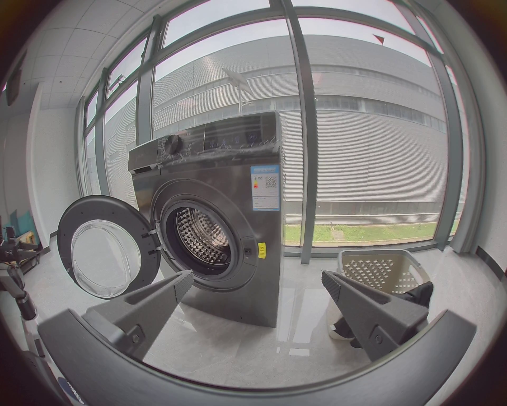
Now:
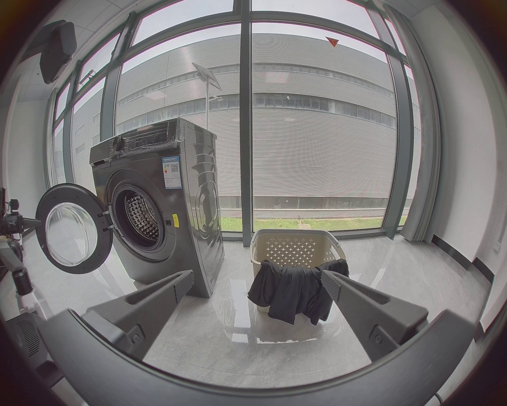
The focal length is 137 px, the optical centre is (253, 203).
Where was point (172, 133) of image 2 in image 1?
[271, 132]
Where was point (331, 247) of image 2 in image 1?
[409, 267]
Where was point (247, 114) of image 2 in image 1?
[314, 116]
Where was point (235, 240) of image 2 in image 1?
[292, 255]
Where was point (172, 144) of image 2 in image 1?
[272, 147]
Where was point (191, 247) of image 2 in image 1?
[275, 280]
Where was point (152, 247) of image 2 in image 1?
[218, 275]
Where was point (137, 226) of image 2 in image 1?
[192, 248]
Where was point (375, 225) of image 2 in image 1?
[427, 236]
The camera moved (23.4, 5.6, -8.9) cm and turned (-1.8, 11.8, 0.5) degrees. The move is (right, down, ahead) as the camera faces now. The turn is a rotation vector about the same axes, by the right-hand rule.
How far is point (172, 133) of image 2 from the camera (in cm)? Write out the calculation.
Match in image 1: (271, 132)
Lens distortion: too large to triangulate
Depth by eye ≈ 36.5 cm
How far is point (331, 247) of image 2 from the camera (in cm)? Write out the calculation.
Match in image 1: (409, 267)
Lens distortion: too large to triangulate
Depth by eye ≈ 57.8 cm
